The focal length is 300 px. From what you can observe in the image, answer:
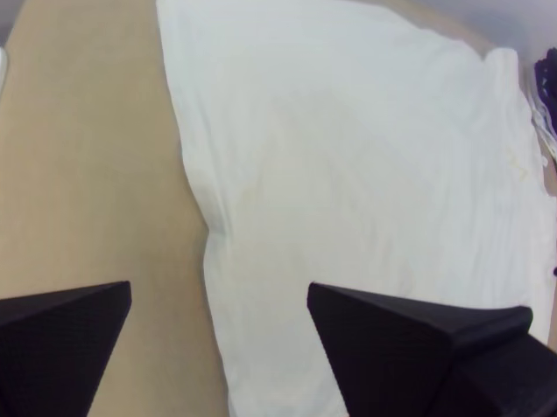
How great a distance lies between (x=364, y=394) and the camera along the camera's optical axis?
7.2 centimetres

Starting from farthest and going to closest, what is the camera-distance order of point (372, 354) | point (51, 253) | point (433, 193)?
point (433, 193)
point (51, 253)
point (372, 354)

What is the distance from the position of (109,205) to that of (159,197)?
0.041m

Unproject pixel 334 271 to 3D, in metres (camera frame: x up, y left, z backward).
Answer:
(-0.051, -0.048, -0.243)

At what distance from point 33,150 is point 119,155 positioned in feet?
0.278

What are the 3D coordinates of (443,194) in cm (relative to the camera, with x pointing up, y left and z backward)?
(1.6, -18.6, -30.2)

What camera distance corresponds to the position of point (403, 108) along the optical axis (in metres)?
0.313

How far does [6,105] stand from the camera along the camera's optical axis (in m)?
0.192

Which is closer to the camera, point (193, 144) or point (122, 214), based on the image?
point (122, 214)

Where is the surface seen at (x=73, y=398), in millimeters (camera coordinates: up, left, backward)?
(-51, 51, -54)

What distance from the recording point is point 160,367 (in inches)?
7.52

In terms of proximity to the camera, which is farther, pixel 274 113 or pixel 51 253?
pixel 274 113

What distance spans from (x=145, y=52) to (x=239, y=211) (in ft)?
0.590

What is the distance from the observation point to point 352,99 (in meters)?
0.292

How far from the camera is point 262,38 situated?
11.07 inches

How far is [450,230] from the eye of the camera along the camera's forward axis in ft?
0.965

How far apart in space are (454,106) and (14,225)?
51.7 centimetres

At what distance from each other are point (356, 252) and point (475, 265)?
177 millimetres

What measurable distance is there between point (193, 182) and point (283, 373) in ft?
0.555

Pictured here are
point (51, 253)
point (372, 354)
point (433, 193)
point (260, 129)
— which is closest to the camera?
point (372, 354)

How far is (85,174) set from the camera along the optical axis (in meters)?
0.205

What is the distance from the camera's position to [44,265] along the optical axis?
0.591ft

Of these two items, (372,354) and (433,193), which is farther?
(433,193)
